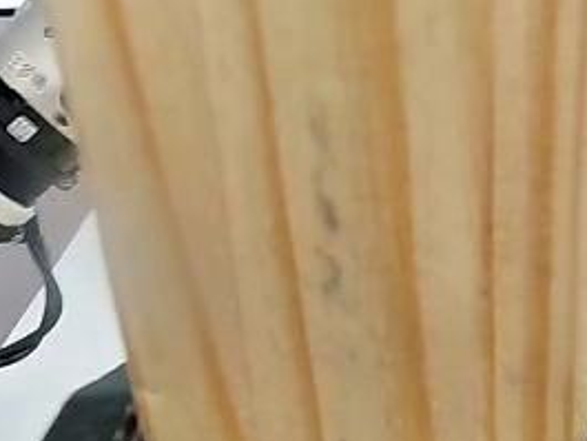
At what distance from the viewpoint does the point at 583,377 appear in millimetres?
60

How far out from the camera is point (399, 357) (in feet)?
0.193

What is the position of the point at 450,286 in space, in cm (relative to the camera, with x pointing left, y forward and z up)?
(-1.4, 5.8, -0.6)

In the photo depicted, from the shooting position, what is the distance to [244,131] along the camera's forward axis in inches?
2.32

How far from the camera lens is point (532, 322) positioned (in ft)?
0.189

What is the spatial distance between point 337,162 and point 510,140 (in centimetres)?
1.5

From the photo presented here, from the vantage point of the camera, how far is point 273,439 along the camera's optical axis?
0.203 ft

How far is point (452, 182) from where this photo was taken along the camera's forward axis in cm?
5.7

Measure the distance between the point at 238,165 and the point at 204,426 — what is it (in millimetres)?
25

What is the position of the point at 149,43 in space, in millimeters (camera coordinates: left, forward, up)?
(12, 60, 14)

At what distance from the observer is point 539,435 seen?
0.059 metres

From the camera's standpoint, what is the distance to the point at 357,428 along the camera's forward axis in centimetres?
6.0

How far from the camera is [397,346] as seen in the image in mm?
59

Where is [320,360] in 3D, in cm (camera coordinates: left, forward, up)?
(-0.2, 6.0, -1.3)

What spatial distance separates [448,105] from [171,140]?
2.3 centimetres
